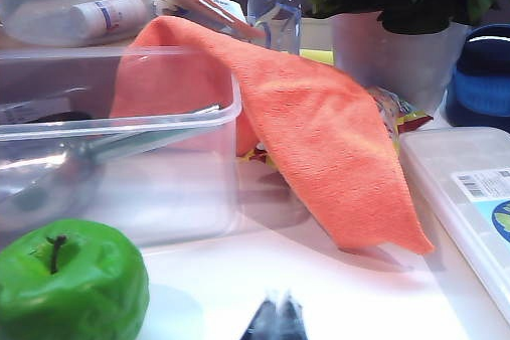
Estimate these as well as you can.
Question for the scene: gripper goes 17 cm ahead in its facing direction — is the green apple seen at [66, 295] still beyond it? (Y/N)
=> N
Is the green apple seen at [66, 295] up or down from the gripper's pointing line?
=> down
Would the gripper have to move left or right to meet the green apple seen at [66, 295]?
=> left
